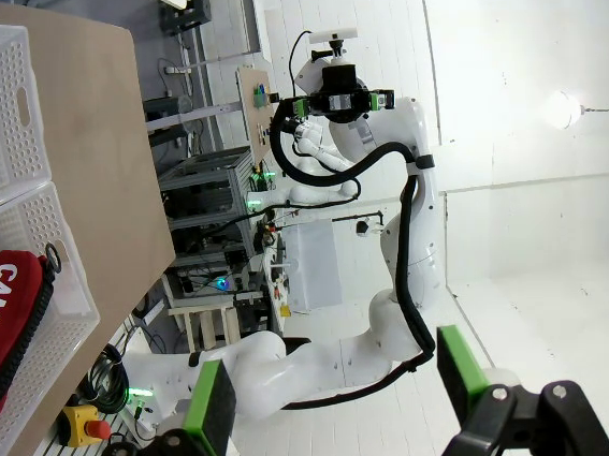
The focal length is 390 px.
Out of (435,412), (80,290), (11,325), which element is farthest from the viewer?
(435,412)

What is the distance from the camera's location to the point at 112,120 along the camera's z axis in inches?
28.45

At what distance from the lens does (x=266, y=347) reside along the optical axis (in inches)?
32.42

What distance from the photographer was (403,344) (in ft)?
2.33

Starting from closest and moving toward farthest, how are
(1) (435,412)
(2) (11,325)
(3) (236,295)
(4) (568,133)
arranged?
(2) (11,325), (3) (236,295), (1) (435,412), (4) (568,133)

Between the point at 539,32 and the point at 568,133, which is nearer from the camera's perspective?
the point at 539,32

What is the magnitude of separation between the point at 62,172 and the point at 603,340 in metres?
4.55

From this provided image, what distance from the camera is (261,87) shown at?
256.7 cm

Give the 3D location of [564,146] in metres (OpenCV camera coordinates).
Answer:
(3.188, -1.035, 3.994)

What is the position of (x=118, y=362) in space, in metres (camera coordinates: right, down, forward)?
(-0.419, 0.297, 0.772)

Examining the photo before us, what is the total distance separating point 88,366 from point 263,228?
2.18m

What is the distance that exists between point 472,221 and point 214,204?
10.627 ft

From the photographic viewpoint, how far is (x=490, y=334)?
3.78 m

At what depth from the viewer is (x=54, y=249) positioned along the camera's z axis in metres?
0.44

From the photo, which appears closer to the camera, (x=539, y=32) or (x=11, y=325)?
(x=11, y=325)

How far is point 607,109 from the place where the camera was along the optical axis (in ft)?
11.93

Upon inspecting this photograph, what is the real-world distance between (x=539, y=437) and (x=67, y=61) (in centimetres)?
77.0

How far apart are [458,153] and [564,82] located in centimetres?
168.4

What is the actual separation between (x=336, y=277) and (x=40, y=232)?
2.12 meters

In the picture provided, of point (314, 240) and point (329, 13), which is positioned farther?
point (329, 13)

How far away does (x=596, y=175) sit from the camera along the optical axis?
13.333 feet

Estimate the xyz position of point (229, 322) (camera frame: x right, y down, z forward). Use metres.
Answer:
(-0.546, 0.678, 2.728)

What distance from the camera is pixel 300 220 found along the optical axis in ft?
9.85
